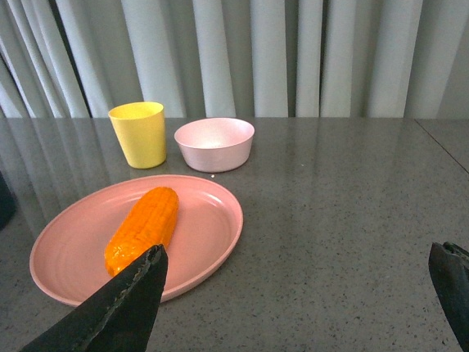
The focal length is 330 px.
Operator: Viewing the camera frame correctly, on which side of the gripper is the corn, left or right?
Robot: left
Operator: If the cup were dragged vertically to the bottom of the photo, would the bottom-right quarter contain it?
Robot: no
